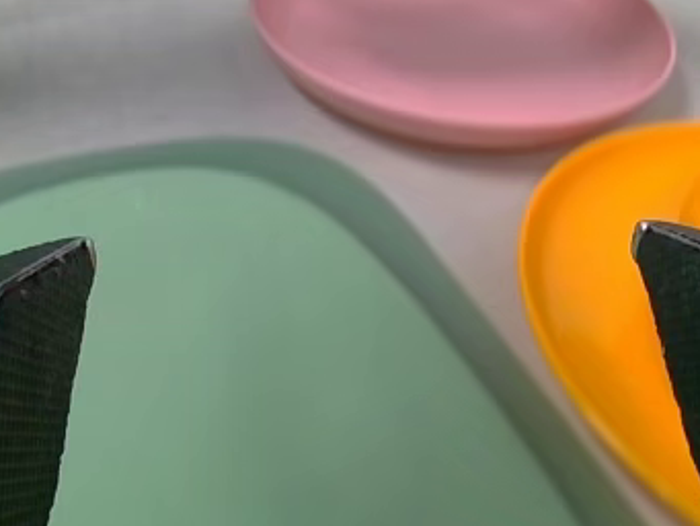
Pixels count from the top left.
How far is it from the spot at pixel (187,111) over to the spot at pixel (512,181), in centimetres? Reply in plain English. distance from the spot at pixel (187,111) to the spot at pixel (512,181) is roughly 13.3 cm
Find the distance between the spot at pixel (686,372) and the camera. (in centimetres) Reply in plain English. Along the camera's viewing axis, the spot at pixel (686,372) is 9.5 cm out.
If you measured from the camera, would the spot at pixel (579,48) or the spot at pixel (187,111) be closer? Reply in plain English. Measured from the camera, the closer of the spot at pixel (579,48) and the spot at pixel (187,111) is the spot at pixel (187,111).
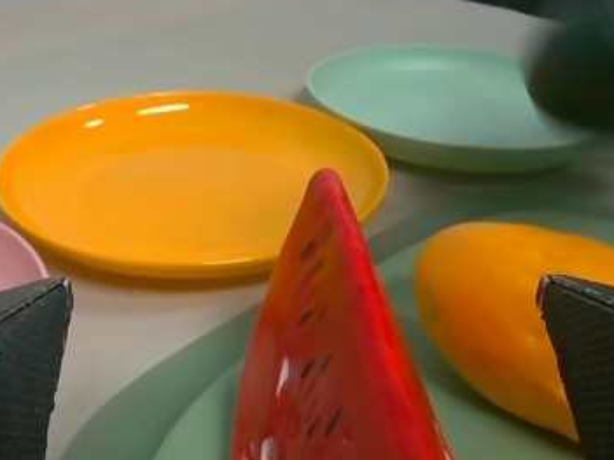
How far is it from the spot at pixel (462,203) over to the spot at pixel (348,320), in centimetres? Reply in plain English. distance from the spot at pixel (462,203) to the spot at pixel (348,320) is roughly 23.2 cm
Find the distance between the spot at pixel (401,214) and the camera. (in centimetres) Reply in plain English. Along the camera's viewing axis, the spot at pixel (401,214) is 34.5 cm out.
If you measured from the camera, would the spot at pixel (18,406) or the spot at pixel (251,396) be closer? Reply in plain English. Measured from the camera, the closer of the spot at pixel (18,406) and the spot at pixel (251,396) is the spot at pixel (18,406).
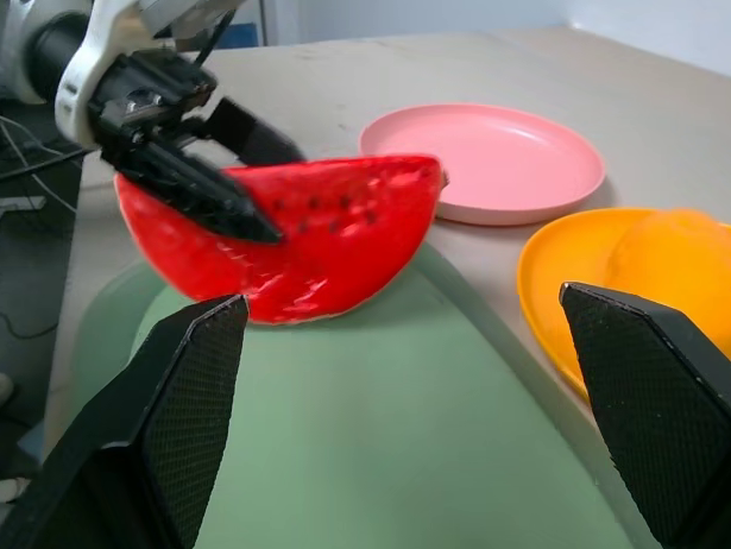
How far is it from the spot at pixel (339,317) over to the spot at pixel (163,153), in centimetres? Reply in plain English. distance from the spot at pixel (339,317) to the spot at pixel (163,153) is roughly 11.5 cm
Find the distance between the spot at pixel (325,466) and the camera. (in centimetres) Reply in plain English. Along the camera's viewing axis, the spot at pixel (325,466) is 18.5 cm out.
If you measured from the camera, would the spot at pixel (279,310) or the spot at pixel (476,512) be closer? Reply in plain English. Measured from the camera, the closer of the spot at pixel (279,310) and the spot at pixel (476,512) is the spot at pixel (476,512).
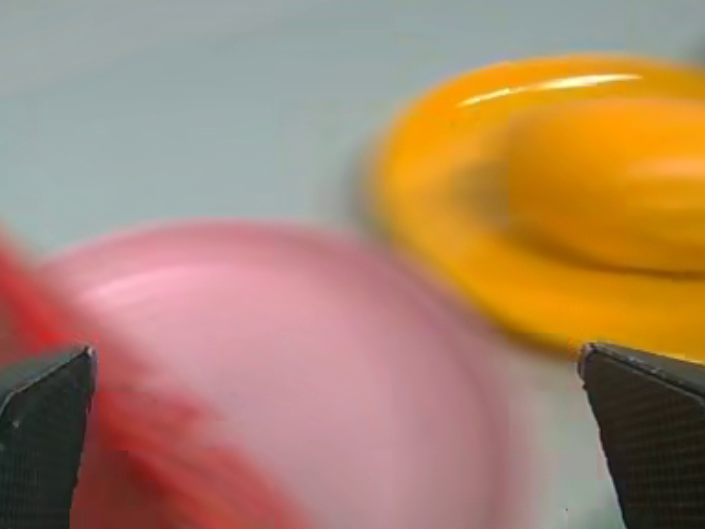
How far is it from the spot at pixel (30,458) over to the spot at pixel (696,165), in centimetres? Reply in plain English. distance from the spot at pixel (30,458) to the spot at pixel (696,165) is roughly 25.0 cm
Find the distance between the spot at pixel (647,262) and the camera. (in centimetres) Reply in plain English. Along the camera's viewing axis, the spot at pixel (647,262) is 26.7 cm out.
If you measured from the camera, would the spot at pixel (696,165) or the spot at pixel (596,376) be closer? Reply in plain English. Measured from the camera, the closer of the spot at pixel (696,165) and the spot at pixel (596,376) is the spot at pixel (596,376).
